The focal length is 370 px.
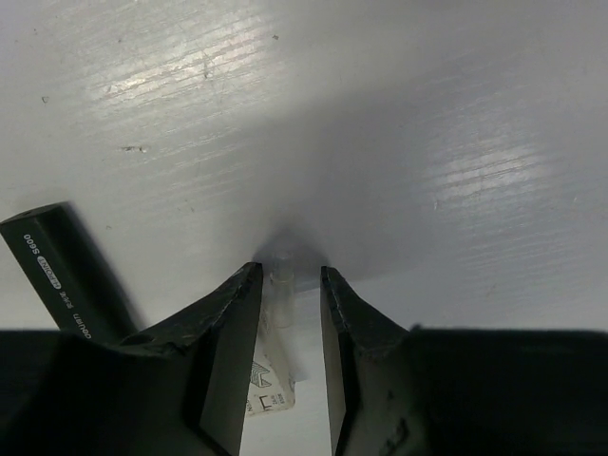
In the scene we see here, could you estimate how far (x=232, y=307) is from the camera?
98mm

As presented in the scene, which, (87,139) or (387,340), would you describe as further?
(87,139)

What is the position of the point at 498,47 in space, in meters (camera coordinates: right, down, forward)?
(0.060, -0.057, 0.114)

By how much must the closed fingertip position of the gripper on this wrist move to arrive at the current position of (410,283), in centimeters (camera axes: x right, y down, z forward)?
(5.0, 0.5, 0.5)

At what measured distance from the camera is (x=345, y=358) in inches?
2.36

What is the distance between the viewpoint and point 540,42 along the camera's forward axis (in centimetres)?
11.4

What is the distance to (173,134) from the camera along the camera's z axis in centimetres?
12.8

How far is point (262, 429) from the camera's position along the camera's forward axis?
0.648ft

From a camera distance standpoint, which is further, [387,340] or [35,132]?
[35,132]

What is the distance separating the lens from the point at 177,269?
0.15 meters

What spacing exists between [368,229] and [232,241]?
53mm

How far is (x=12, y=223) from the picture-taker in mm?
131

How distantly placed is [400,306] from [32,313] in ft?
0.53

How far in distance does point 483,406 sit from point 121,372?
4.0 centimetres

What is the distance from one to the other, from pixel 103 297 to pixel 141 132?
0.07 metres

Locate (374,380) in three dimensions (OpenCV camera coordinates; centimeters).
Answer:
(0.9, 1.9, 4.7)

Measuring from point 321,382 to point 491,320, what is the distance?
8.3 centimetres

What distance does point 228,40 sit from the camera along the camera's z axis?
114 mm

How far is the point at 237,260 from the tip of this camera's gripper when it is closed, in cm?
2.1

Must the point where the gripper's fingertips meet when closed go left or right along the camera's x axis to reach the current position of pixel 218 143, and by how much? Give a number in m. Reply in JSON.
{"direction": "left", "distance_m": 0.024}

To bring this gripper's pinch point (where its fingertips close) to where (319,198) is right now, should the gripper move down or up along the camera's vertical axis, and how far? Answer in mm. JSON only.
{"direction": "up", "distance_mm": 29}

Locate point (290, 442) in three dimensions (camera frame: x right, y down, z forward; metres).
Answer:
(-0.008, 0.115, 0.202)

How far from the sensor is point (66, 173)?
0.13 meters

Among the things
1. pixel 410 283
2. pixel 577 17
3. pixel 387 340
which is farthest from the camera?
pixel 410 283

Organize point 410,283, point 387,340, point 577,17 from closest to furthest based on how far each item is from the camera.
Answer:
1. point 387,340
2. point 577,17
3. point 410,283

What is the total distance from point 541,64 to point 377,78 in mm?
52
